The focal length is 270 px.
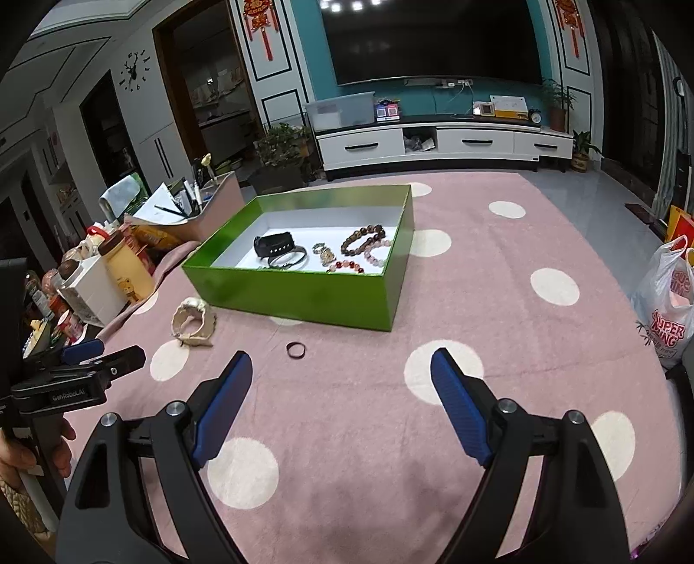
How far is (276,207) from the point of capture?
45.8 cm

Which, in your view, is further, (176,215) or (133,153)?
(133,153)

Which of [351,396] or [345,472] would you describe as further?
[351,396]

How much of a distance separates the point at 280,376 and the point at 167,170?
309.6 cm

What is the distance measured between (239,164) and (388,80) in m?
2.478

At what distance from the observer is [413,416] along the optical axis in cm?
19.4

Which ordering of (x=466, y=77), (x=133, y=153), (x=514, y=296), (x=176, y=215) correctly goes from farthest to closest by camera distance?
(x=133, y=153), (x=466, y=77), (x=176, y=215), (x=514, y=296)

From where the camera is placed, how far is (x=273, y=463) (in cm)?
18.1

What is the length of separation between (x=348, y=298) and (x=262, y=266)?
0.692 ft

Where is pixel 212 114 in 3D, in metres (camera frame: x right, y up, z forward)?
(-2.014, 2.576, 3.169)

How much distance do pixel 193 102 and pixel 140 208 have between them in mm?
3834

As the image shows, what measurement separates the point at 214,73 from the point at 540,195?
4.570 m

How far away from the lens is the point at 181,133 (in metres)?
2.032

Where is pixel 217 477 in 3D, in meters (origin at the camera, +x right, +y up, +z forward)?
(-0.112, -0.175, 0.171)

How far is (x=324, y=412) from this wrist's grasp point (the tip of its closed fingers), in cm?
11.5

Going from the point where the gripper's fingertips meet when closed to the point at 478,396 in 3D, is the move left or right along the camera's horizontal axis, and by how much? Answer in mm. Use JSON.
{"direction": "right", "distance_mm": 45}

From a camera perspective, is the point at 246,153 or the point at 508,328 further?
the point at 246,153

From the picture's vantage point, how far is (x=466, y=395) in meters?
0.078

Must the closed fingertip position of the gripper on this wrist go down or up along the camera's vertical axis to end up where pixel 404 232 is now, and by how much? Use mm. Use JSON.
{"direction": "up", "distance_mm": 95}

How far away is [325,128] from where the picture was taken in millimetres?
1676

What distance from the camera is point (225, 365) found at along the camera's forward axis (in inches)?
10.72

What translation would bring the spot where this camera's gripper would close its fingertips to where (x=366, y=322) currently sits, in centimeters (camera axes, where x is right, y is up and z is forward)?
(2.2, -0.5, 13.8)

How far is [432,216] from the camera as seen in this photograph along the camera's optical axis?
423 mm

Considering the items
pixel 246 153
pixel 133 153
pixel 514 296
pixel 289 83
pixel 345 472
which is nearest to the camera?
pixel 345 472

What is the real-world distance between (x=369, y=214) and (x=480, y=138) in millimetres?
1705

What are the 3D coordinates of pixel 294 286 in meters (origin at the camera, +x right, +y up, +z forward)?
(-0.048, -0.005, 0.263)

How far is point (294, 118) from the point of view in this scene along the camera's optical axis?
6.170ft
